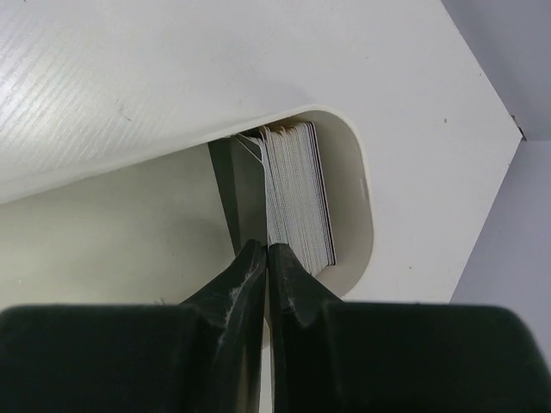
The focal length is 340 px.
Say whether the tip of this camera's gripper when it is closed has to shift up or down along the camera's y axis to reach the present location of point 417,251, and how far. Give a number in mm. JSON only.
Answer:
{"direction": "down", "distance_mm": 29}

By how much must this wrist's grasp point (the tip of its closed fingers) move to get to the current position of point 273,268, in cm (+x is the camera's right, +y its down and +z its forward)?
(0.2, 0.1, -4.3)

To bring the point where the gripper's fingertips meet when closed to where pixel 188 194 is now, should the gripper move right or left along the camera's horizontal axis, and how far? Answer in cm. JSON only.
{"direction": "left", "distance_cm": 4.9}

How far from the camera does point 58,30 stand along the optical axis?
16.5 cm

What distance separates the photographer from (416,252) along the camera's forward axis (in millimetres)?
337

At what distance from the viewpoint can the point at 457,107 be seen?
336 millimetres

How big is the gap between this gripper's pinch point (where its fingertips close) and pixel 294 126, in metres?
0.071

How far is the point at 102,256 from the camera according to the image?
7.42 inches

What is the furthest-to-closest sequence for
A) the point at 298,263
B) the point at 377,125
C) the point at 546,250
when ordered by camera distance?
the point at 546,250 > the point at 377,125 > the point at 298,263

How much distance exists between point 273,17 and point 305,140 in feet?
0.325

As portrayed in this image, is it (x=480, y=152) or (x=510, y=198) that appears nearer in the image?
(x=480, y=152)

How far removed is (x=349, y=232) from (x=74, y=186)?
15.3cm

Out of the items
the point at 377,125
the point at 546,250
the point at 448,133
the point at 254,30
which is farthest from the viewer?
the point at 546,250

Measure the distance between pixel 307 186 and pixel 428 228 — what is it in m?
0.211

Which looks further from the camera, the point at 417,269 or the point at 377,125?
the point at 417,269

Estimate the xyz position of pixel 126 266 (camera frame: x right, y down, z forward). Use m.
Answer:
(-0.085, 0.036, 0.196)

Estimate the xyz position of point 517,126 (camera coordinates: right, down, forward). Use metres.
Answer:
(0.307, -0.097, 0.420)

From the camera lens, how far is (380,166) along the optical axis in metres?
0.292

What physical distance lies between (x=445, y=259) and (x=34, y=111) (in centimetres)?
38.1

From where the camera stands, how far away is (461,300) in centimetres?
39.3

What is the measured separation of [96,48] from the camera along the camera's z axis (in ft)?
0.573

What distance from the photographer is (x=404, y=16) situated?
0.282 metres

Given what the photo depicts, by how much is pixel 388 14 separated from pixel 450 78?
3.89 inches

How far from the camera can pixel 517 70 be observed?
349 millimetres

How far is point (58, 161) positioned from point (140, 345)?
0.577 feet

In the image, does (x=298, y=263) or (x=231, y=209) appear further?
(x=231, y=209)

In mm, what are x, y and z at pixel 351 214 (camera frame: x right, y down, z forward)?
(46, 6, 197)
